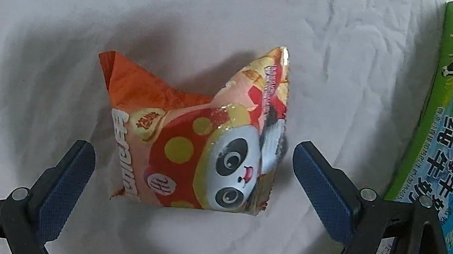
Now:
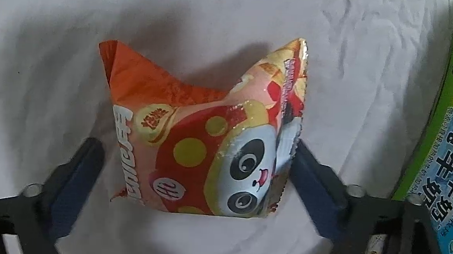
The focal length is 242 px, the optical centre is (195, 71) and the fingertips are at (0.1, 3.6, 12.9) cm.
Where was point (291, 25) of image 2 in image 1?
[276, 34]
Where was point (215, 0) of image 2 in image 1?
[204, 13]
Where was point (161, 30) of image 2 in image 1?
[155, 41]
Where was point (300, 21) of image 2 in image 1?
[284, 29]
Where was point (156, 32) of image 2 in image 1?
[151, 43]
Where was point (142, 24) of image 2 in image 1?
[138, 35]
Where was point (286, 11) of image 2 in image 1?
[271, 21]
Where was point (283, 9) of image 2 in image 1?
[268, 20]
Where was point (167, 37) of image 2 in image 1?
[161, 47]
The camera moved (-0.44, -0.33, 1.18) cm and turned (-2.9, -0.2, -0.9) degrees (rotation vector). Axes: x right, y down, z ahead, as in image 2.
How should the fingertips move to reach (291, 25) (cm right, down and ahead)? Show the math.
Match in image 1: (276, 34)
Lens distortion: too large to triangulate
Depth by eye ≈ 13.6 cm
Right of the camera ≈ 5.9 cm
Down from the camera ≈ -2.8 cm
Offset = (right, down, depth) - fingertips = (5.9, -2.8, 13.6) - (0.1, 3.6, 12.9) = (5.8, -6.4, 0.7) cm
Between the fingers? no
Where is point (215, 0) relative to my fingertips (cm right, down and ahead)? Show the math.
Match in image 1: (204, 13)
Lens distortion: small
Corrected for the turn = (204, 13) rotated by (2.9, 0.2, 0.9) degrees = (206, 0)
Disparity in x = 206 - 215 = -9 px, too small to triangulate
Depth by eye ≈ 13.5 cm
Right of the camera ≈ 1.2 cm
Down from the camera ≈ -4.1 cm
Offset = (right, down, depth) - fingertips = (1.2, -4.1, 13.5) - (0.1, 3.6, 12.9) = (1.1, -7.7, 0.6) cm
Between the fingers? no
